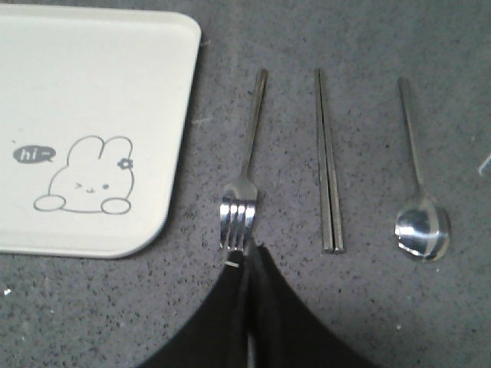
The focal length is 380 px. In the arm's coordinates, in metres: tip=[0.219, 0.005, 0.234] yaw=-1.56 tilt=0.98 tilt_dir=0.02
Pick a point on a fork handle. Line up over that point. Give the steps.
Fork handle: pixel (261, 76)
Spot straight below the gripper: (255, 358)
Offset right in the picture ≈ 0.013 m
Offset up in the picture ≈ 0.237 m
Picture right, in the arm's axes = (cos(yaw), sin(yaw)) = (cos(-1.56), sin(-1.56)) = (0.011, -1.000)
Picture up, in the arm's axes = (-sin(yaw), cos(yaw)) = (1.000, 0.011)
Move = offset right × picture right + offset up × picture up = 0.013 × (0.011, -1.000) + 0.237 × (1.000, 0.011) = (0.237, -0.010) m
Target = tip + move = (0.219, 0.005) + (0.237, -0.010) = (0.456, -0.005) m
Length of the move = √(0.237² + (-0.010)²) = 0.237 m
Lined up already (within 0.02 m)? 0.237 ≥ 0.02, so no
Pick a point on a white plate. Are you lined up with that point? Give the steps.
White plate: pixel (96, 80)
Spot straight below the gripper: (255, 358)
Offset right in the picture ≈ -0.137 m
Offset up in the picture ≈ 0.227 m
Picture right, in the arm's axes = (cos(yaw), sin(yaw)) = (cos(-1.56), sin(-1.56)) = (0.011, -1.000)
Picture up, in the arm's axes = (-sin(yaw), cos(yaw)) = (1.000, 0.011)
Move = offset right × picture right + offset up × picture up = -0.137 × (0.011, -1.000) + 0.227 × (1.000, 0.011) = (0.225, 0.139) m
Target = tip + move = (0.219, 0.005) + (0.225, 0.139) = (0.444, 0.144) m
Length of the move = √(0.225² + 0.139²) = 0.264 m
Lined up (within 0.02 m)? 0.264 ≥ 0.02, so no
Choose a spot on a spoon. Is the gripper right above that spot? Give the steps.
Spoon: pixel (422, 222)
Spot straight below the gripper: (255, 358)
Offset right in the picture ≈ 0.119 m
Offset up in the picture ≈ 0.086 m
Picture right, in the arm's axes = (cos(yaw), sin(yaw)) = (cos(-1.56), sin(-1.56)) = (0.011, -1.000)
Picture up, in the arm's axes = (-sin(yaw), cos(yaw)) = (1.000, 0.011)
Move = offset right × picture right + offset up × picture up = 0.119 × (0.011, -1.000) + 0.086 × (1.000, 0.011) = (0.087, -0.118) m
Target = tip + move = (0.219, 0.005) + (0.087, -0.118) = (0.306, -0.113) m
Length of the move = √(0.087² + (-0.118)²) = 0.147 m
Lined up (within 0.02 m)? 0.147 ≥ 0.02, so no
